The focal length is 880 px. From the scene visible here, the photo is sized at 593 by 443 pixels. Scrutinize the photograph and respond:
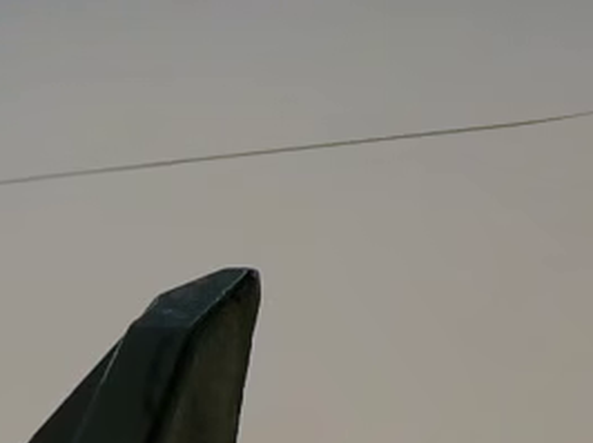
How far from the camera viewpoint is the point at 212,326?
105 millimetres

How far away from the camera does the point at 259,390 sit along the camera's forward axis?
1.057 ft

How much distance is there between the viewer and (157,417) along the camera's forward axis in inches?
3.42

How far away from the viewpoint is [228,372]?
11.1 cm

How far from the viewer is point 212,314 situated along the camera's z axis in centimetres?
10.6
